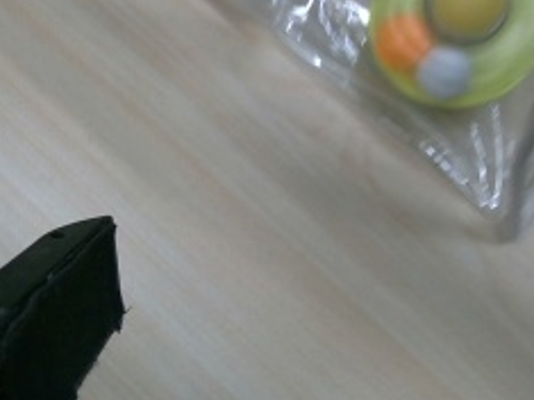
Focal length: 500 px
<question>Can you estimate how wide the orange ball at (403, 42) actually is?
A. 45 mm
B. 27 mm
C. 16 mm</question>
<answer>B. 27 mm</answer>
